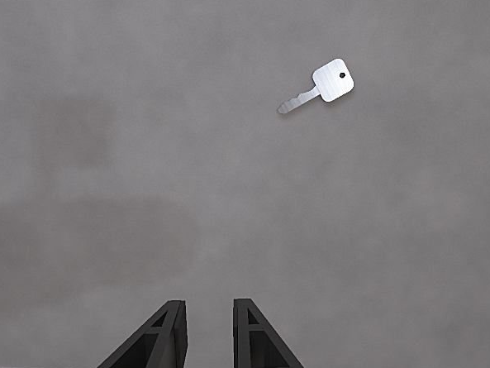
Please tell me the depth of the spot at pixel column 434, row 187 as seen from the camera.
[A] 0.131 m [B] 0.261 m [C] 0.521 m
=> B
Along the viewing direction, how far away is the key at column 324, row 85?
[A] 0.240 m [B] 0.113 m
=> A
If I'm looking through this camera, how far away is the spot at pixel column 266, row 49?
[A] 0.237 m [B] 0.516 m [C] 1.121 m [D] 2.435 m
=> A
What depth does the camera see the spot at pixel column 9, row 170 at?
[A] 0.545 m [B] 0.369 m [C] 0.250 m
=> C
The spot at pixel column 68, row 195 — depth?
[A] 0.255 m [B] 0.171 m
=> A
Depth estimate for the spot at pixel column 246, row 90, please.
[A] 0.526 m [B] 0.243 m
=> B
